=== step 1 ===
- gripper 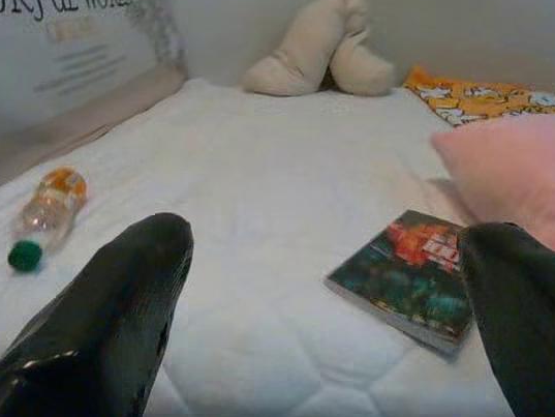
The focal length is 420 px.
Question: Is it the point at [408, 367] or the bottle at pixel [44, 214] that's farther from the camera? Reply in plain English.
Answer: The bottle at pixel [44, 214] is farther.

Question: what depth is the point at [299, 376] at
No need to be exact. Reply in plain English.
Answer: Roughly 0.38 m from the viewpoint.

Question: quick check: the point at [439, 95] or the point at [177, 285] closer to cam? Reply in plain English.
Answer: Going with the point at [177, 285].

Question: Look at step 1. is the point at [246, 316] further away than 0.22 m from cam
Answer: Yep

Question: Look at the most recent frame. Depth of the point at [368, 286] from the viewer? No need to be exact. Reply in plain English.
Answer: Somewhere near 0.43 m.

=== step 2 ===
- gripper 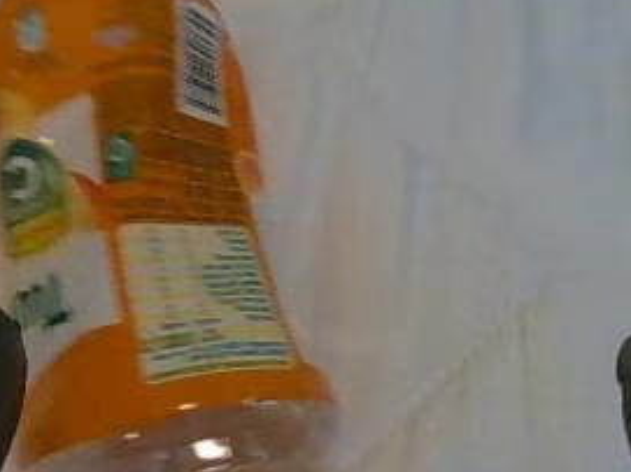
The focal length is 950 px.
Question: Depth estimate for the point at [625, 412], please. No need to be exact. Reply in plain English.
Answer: I'd estimate 0.10 m.

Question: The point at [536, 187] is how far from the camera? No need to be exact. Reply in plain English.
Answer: Roughly 0.21 m from the viewpoint.

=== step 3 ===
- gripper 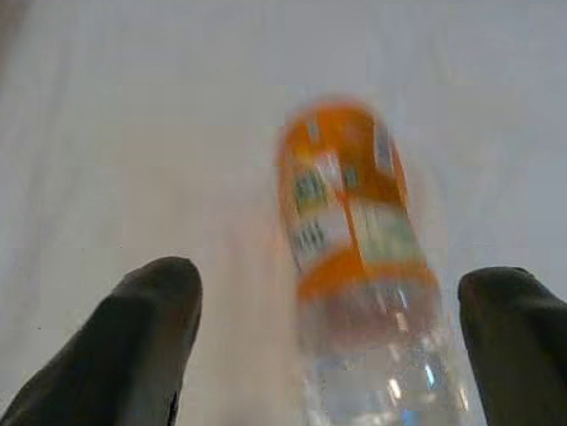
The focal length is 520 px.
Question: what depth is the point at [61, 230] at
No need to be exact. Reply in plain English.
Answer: Estimated at 0.27 m.

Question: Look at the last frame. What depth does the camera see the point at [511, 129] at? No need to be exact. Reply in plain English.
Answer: Estimated at 0.27 m.

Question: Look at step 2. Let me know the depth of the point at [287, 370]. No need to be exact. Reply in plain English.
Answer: Around 0.15 m.

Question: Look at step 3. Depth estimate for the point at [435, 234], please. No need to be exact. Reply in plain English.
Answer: Close to 0.24 m.

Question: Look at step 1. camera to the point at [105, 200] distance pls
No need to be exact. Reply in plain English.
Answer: Depth: 0.61 m.

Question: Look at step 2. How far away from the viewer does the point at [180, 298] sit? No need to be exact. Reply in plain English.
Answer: Around 0.14 m.

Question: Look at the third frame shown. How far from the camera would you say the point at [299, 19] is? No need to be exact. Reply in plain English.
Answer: The depth is 0.36 m.

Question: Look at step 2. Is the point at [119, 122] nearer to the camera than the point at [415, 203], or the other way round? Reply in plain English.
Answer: The nearer one is the point at [119, 122].

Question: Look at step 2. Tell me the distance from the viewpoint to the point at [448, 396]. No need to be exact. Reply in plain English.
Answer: 0.18 m, roughly.

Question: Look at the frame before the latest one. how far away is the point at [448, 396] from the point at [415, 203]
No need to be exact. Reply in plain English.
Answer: 0.04 m or so.

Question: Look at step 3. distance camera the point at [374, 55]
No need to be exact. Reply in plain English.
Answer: 0.33 m from the camera.

